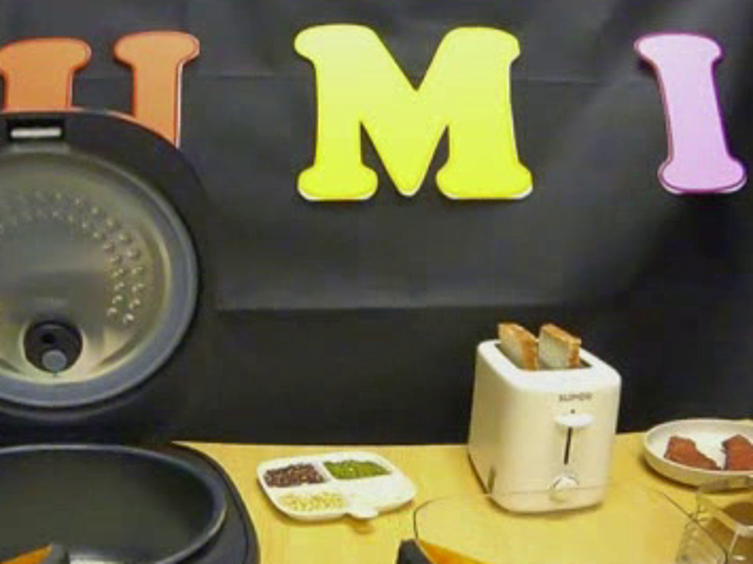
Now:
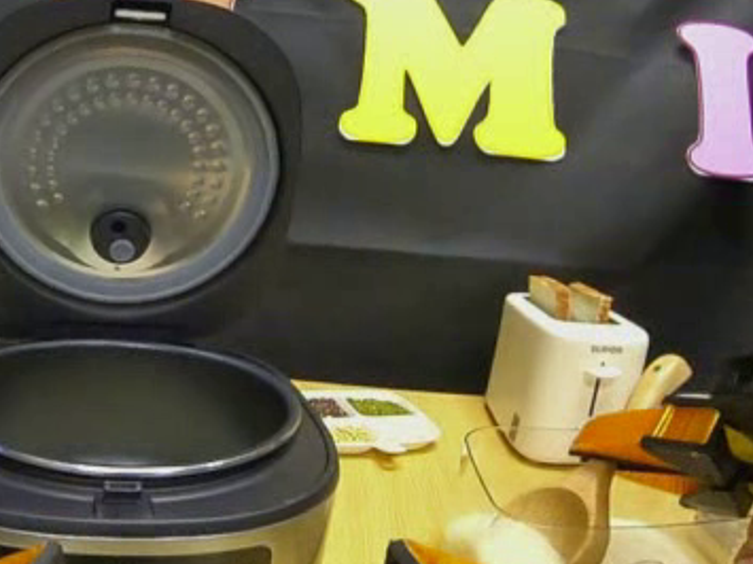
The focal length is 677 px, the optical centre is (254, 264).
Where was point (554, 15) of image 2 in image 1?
[507, 46]
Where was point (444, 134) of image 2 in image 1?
[406, 184]
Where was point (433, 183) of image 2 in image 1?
[400, 235]
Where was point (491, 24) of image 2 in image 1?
[443, 63]
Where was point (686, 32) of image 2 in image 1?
[645, 47]
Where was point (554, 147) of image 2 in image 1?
[520, 183]
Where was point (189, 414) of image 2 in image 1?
[125, 512]
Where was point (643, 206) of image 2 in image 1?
[619, 233]
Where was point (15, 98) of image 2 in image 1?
out of view
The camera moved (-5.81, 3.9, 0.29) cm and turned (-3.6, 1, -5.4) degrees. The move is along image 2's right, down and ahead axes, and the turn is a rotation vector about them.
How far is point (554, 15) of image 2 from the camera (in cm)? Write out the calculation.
Same point in image 1: (507, 46)
Lens distortion: too large to triangulate
Depth by eye ~ 85.6 cm
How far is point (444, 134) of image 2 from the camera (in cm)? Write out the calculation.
Same point in image 1: (406, 184)
Lens distortion: too large to triangulate
Depth by eye ~ 88.7 cm
